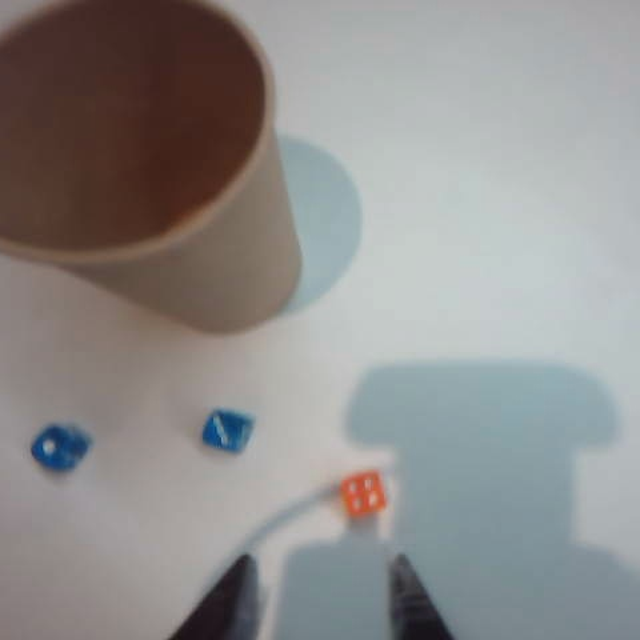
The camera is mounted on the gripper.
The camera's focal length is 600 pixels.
**Question:** Which ways, and how much each, should the gripper shift so its fingertips land on the tan paper cup?
**Answer:** 7.3cm to the left, 1.9cm up and 12.7cm forward, relative to the hand.

**Question:** How far does the different color sit from the gripper fingertips?
**Answer:** I'd put it at 9.3cm.

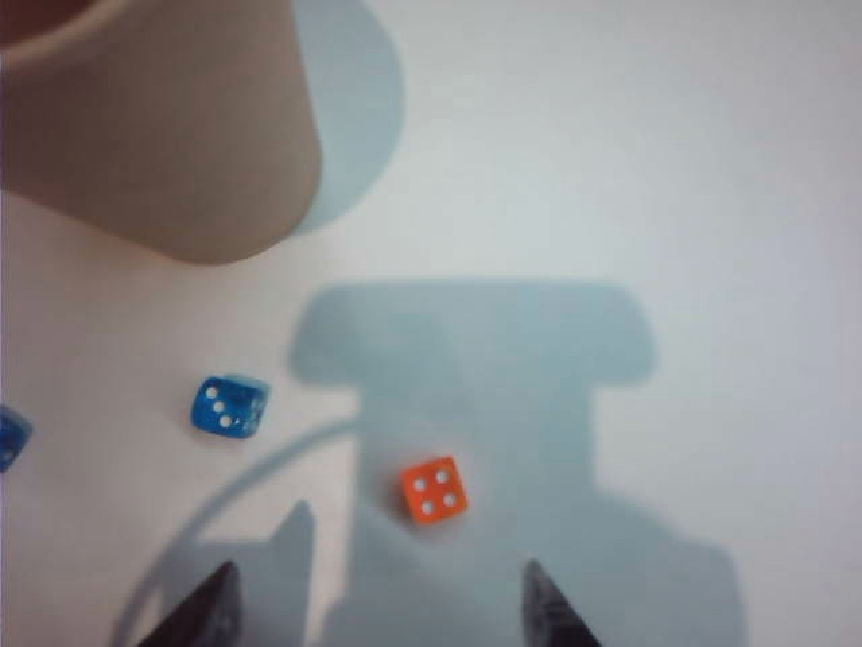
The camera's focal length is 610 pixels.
**Question:** How far does the orange die sit from the gripper fingertips?
**Answer:** I'd put it at 3.7cm.

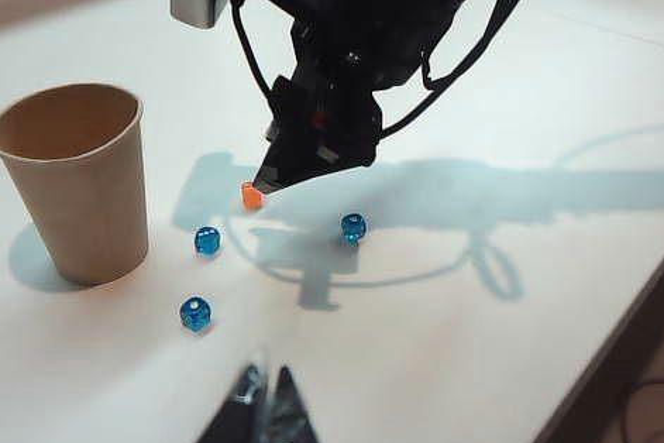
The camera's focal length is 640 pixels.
**Question:** How far does the cup sit from the gripper fingertips?
**Answer:** I'd put it at 23.9cm.

